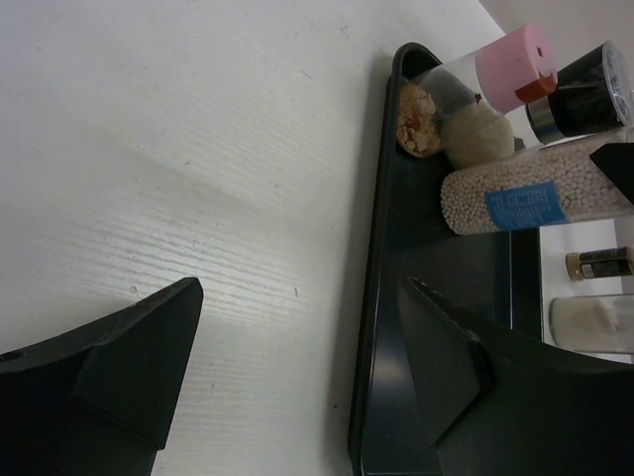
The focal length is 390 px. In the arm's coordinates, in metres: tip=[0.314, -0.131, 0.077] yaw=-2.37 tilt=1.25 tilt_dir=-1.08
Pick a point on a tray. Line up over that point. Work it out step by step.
Tray: at (416, 259)
Spot straight below the gripper: (219, 302)
Gap right in the picture: about 0.164 m
Gap up in the picture: about 0.044 m
Picture right, in the arm's axes = (cos(yaw), sin(yaw)) = (cos(-2.37), sin(-2.37)) = (-0.717, -0.697)
Picture up, in the arm's axes = (-sin(yaw), cos(yaw)) = (0.697, -0.717)
Move = gap right * picture right + gap up * picture up = 0.164 * (-0.717, -0.697) + 0.044 * (0.697, -0.717) = (-0.087, -0.146) m
Target = tip + move = (0.314, -0.131) + (-0.087, -0.146) = (0.227, -0.277) m
Length of the move = sqrt((-0.087)^2 + (-0.146)^2) = 0.170 m
Lined up already (within 0.02 m)? 0.170 >= 0.02, so no
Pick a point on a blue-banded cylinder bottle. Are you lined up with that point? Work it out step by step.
Blue-banded cylinder bottle: at (476, 192)
Spot straight below the gripper: (219, 302)
Gap right in the picture: about 0.200 m
Gap up in the picture: about 0.098 m
Picture right, in the arm's axes = (cos(yaw), sin(yaw)) = (cos(-2.37), sin(-2.37)) = (-0.717, -0.697)
Picture up, in the arm's axes = (-sin(yaw), cos(yaw)) = (0.697, -0.717)
Move = gap right * picture right + gap up * picture up = 0.200 * (-0.717, -0.697) + 0.098 * (0.697, -0.717) = (-0.075, -0.210) m
Target = tip + move = (0.314, -0.131) + (-0.075, -0.210) = (0.239, -0.341) m
Length of the move = sqrt((-0.075)^2 + (-0.210)^2) = 0.223 m
Lined up (within 0.02 m)? 0.223 >= 0.02, so no
